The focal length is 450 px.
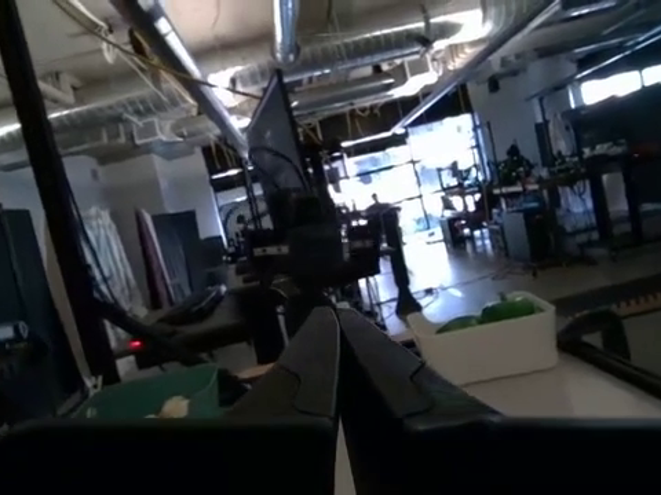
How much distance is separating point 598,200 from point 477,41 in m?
2.013

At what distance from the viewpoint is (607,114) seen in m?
4.447

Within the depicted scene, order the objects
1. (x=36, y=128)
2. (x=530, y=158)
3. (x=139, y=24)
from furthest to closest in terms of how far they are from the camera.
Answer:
(x=530, y=158)
(x=139, y=24)
(x=36, y=128)

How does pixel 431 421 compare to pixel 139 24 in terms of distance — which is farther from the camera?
pixel 139 24

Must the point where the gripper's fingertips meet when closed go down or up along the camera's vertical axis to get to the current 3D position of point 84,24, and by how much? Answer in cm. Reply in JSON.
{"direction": "up", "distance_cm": 167.4}

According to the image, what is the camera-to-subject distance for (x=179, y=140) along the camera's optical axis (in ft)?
16.114

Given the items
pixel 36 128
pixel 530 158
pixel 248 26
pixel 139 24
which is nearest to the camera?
pixel 36 128

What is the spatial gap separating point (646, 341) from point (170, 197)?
4.385m

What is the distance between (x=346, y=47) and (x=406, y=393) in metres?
4.750

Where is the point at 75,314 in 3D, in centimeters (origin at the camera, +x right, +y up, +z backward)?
(-42.2, -11.0, -70.6)

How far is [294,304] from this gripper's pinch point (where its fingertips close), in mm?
630

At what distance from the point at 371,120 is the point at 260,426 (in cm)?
557.1

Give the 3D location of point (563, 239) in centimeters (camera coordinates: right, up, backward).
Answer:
(222.4, 7.1, -446.1)

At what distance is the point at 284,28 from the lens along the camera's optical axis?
3.704 m

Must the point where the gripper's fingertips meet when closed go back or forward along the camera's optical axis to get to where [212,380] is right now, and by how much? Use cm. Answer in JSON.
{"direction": "forward", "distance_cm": 54.4}

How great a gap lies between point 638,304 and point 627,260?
114.4 cm

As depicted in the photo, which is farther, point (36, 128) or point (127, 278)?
point (127, 278)

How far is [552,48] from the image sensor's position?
17.547ft

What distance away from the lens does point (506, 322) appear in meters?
0.633

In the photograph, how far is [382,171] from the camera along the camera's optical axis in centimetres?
520.9

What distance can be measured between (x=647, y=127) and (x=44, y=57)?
5.292 meters

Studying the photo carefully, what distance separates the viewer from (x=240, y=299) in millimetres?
1229

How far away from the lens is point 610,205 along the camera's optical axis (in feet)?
14.436

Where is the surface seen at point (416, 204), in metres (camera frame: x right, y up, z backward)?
(0.966, 0.491, -5.200)

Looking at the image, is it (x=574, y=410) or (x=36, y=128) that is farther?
(x=36, y=128)

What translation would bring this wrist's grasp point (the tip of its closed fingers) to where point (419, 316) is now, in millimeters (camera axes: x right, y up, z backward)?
(145, -97, -655)

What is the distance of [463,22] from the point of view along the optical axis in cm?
451.5
